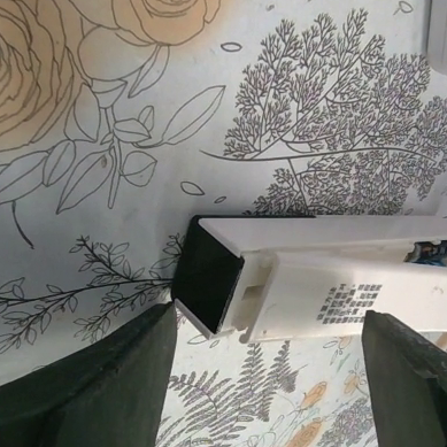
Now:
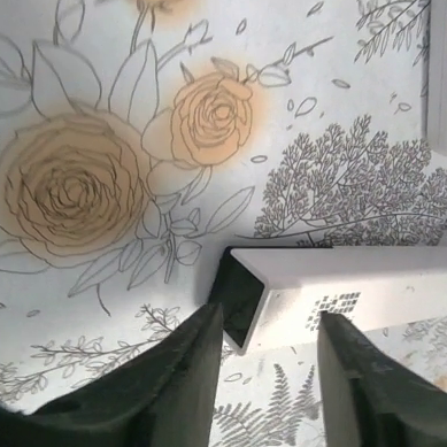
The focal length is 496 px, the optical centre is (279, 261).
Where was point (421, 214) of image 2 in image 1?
[414, 152]
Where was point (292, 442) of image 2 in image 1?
[265, 418]
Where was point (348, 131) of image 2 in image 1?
[341, 28]
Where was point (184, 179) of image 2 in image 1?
[131, 60]
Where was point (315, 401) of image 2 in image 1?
[292, 371]
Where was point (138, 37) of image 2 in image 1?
out of view
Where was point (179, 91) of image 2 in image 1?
out of view
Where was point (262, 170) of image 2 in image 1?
[235, 64]
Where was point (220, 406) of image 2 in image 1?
[182, 375]
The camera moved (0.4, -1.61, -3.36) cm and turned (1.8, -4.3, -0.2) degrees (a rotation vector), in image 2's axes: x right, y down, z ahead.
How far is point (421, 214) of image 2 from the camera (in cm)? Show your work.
Match in image 1: (414, 152)
Lens distortion: small
Without the rotation = (414, 152) rotated by (-1.8, 4.3, 0.2) degrees = (454, 166)
Parallax in y = 166 - 214 = -48 px
Pixels from centre = 166 - 261 = -95 px
Depth = (focal length * move down - pixels from centre * move ahead) / parallax = (496 * (-1.61) - (-95) * (-3.36)) / (-48) = (-798.56 - 319.2) / (-48) = -1117.76 / (-48) = 23.3 cm
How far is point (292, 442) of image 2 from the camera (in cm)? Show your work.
Match in image 1: (265, 418)
Lens distortion: small
Without the rotation = (265, 418) rotated by (-1.8, 4.3, 0.2) degrees = (302, 435)
Parallax in x = 302 - 292 = 10 px
Pixels from centre = 302 - 279 = 23 px
Depth = (focal length * move right - pixels from centre * move ahead) / parallax = (496 * 0.4 - 23 * (-3.36)) / 10 = (198.4 - (-77.28)) / 10 = 275.68 / 10 = 27.6 cm
